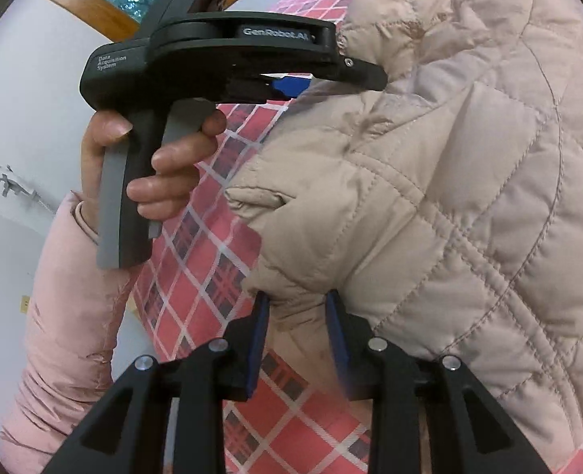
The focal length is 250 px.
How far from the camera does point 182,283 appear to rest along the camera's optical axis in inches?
10.55

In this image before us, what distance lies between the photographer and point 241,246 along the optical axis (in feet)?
0.765

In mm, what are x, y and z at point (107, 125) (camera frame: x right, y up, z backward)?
(-102, 62, -100)

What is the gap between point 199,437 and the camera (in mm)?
41

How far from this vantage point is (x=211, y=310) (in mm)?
231

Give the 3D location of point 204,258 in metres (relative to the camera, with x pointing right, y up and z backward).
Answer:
(-0.094, -0.023, -0.257)

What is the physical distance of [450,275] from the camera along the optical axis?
0.268 ft

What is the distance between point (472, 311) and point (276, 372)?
0.156m

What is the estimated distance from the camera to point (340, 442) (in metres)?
0.133

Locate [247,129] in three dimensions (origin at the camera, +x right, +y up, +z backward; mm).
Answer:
(-56, 135, -291)

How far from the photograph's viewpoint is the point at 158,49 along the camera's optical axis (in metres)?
0.072

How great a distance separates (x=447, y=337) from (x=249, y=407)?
0.592 ft

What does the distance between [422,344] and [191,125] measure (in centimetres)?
16.3

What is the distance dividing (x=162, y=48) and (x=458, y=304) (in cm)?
15.9

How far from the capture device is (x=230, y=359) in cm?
7.6

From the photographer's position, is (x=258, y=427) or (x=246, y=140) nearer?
(x=258, y=427)

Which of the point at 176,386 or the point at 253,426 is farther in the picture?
the point at 253,426

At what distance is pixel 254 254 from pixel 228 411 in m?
0.156

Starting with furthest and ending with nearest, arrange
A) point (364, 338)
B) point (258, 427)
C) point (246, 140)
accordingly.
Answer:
point (246, 140) > point (258, 427) > point (364, 338)

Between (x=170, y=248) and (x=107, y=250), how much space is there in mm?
176

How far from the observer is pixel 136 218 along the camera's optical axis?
0.136 meters

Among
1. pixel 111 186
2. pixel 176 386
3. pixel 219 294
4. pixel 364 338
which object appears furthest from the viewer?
pixel 219 294

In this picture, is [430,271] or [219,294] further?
[219,294]
